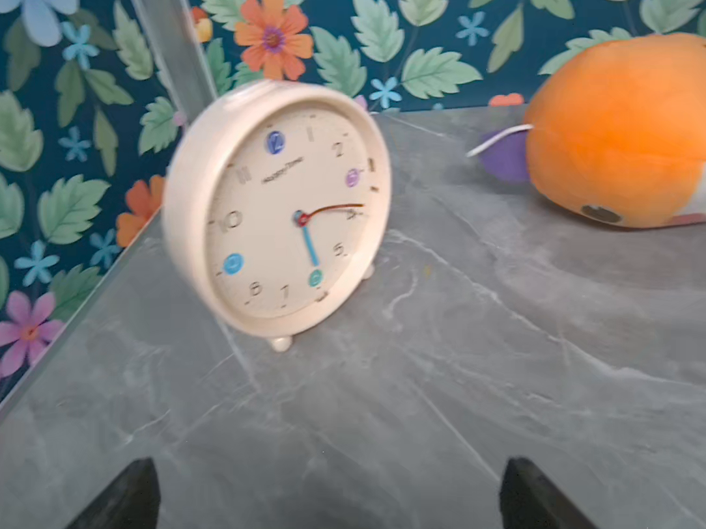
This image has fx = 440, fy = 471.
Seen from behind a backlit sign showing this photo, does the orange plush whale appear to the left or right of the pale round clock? left
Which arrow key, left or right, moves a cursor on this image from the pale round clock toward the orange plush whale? right
